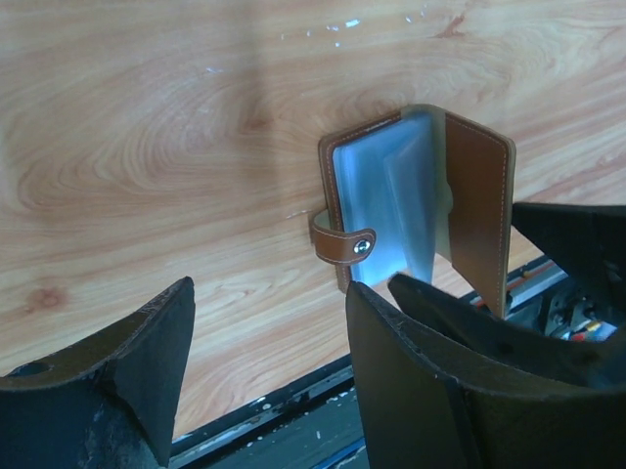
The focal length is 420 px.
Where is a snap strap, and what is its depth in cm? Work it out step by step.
Pixel: (343, 241)
Endpoints: (309, 228), (369, 254)
Size in pixels = sqrt((369 - 309)^2 + (254 - 228)^2) = 65 px
Real size ≈ 3.6 cm
Distance = focal length * real size / size in pixels = 420 * 3.6 / 65 = 23.3 cm
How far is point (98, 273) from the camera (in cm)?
19.4
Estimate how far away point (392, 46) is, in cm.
23.0
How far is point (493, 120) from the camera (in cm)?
29.2
